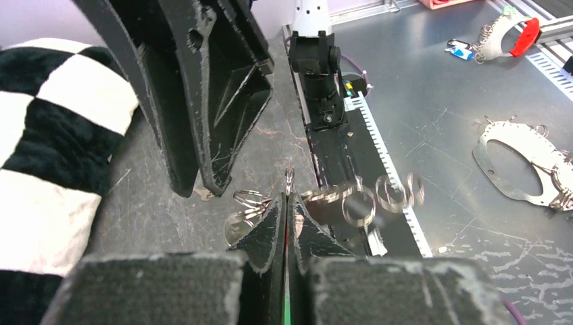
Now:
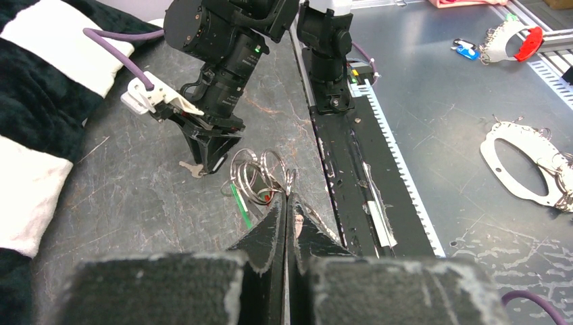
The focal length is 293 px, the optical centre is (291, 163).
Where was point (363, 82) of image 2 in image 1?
[356, 95]
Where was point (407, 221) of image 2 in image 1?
[397, 229]
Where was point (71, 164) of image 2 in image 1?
[100, 197]
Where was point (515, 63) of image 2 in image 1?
[512, 58]
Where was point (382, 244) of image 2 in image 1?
[373, 253]
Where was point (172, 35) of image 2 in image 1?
moved
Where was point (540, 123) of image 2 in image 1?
[536, 120]
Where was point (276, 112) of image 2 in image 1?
[275, 133]
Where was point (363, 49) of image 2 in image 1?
[355, 61]
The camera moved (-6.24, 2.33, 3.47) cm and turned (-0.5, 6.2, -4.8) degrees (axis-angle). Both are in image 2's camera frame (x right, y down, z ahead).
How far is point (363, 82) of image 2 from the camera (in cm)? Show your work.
Same point in image 1: (356, 95)
Lens distortion: small
Corrected for the turn = (356, 95) rotated by (0.5, -6.2, 4.8) degrees = (329, 98)
Parallax in x = 329 - 363 = -34 px
Pixels from centre = 329 - 291 = 38 px
Depth = (focal length * move right - pixels from centre * move ahead) / parallax = (293 * (-6.24) - 38 * 3.47) / (-34) = (-1828.32 - 131.86) / (-34) = -1960.18 / (-34) = 57.7 cm
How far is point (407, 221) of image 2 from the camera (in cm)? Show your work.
Same point in image 1: (397, 229)
Lens distortion: small
Corrected for the turn = (397, 229) rotated by (0.5, -6.2, 4.8) degrees = (357, 231)
Parallax in x = 357 - 407 = -50 px
Pixels from centre = 357 - 291 = 66 px
Depth = (focal length * move right - pixels from centre * move ahead) / parallax = (293 * (-6.24) - 66 * 3.47) / (-50) = (-1828.32 - 229.02) / (-50) = -2057.34 / (-50) = 41.1 cm
